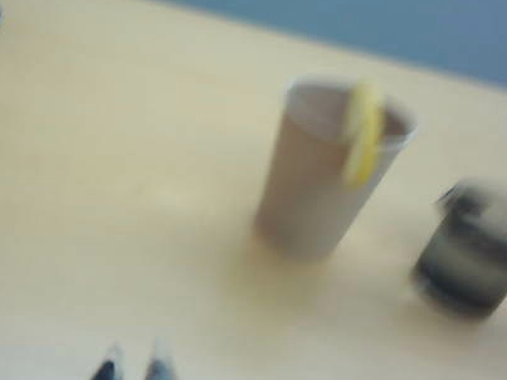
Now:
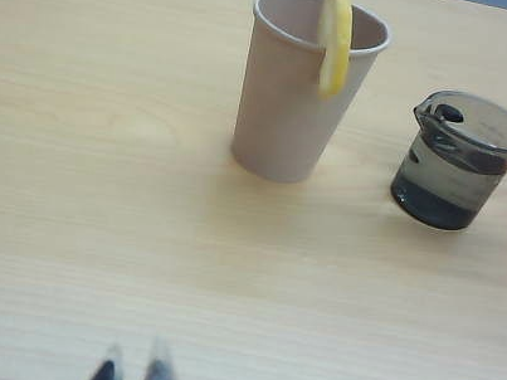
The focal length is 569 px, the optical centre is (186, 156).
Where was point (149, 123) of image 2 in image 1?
[174, 196]
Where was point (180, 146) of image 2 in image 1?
[204, 221]
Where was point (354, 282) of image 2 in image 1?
[374, 372]
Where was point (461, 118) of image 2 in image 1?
[481, 209]
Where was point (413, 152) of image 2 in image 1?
[434, 242]
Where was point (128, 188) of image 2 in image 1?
[153, 261]
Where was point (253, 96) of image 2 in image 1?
[278, 178]
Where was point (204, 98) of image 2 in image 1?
[228, 173]
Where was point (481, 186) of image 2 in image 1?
[502, 280]
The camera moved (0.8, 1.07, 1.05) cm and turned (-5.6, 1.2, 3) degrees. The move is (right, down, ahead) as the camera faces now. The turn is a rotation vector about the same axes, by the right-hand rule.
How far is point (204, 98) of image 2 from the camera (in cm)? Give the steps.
Match in image 1: (228, 173)
Lens distortion: small
With the camera's turn undone = (228, 173) rotated by (5.6, -1.2, -3) degrees = (215, 115)
Shift in y = 115 - 98 = 17 px
Pixels from centre = 115 - 156 = -41 px
Depth = (focal length * move down - pixels from centre * move ahead) / shift = (569 * 1.07 - (-41) * 1.05) / 17 = (608.83 - (-43.05)) / 17 = 651.88 / 17 = 38.3 cm
